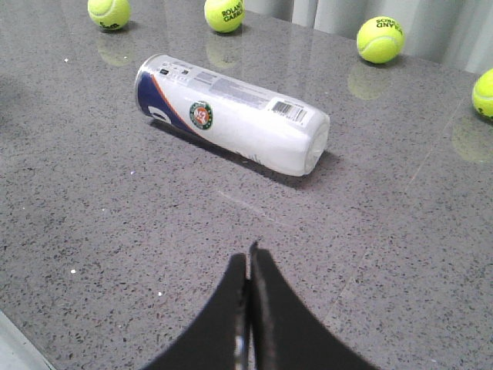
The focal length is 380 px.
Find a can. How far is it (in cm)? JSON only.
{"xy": [264, 125], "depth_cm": 35.4}
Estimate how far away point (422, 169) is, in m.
0.406
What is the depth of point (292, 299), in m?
0.085
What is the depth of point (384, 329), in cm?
27.2
